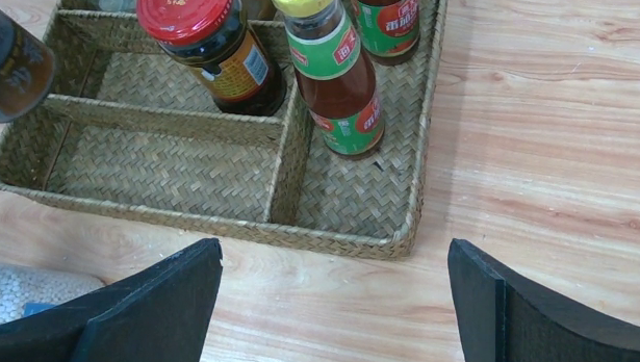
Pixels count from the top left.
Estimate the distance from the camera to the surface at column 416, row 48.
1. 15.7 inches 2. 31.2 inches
1.
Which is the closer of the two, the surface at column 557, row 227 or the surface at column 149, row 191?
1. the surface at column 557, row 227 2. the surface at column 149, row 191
1.
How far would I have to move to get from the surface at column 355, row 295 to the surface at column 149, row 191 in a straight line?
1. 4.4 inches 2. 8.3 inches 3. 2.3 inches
2.
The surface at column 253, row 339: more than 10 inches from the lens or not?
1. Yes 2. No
1.
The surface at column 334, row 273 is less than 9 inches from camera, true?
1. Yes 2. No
2.
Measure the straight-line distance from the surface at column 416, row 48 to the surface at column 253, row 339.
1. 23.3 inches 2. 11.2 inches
2.
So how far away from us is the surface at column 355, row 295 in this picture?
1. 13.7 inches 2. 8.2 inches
1.
